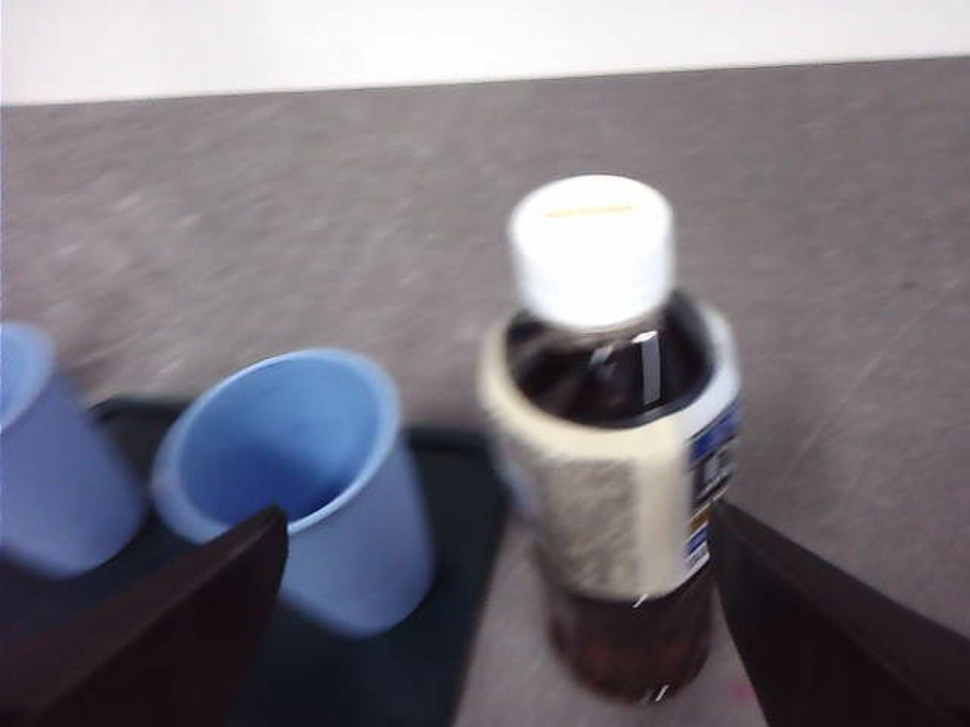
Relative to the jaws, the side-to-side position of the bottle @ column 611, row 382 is twenty-three millimetres right.
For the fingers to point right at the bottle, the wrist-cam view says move up.
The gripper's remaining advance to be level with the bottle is twenty-eight millimetres.
